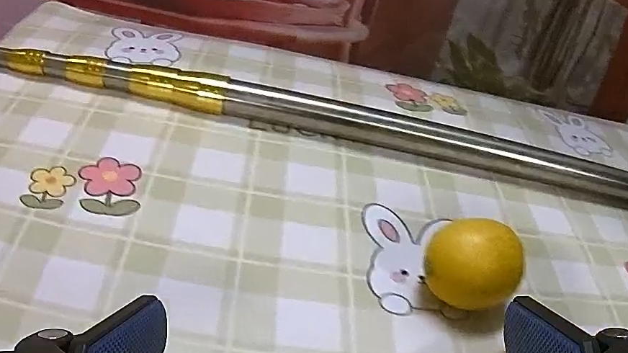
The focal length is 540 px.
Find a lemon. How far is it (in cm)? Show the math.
Pixel: (472, 261)
Edges: (473, 218), (473, 310)
Apparent span = 310 - 218 = 92 px
Physical span ≈ 5.3 cm
Depth = focal length × physical span / apparent span = 540 × 5.3 / 92 = 31.1 cm
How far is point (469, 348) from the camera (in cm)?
29.7
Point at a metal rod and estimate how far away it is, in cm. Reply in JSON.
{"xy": [204, 92], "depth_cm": 40.8}
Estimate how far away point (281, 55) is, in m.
0.537
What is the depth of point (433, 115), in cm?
50.8
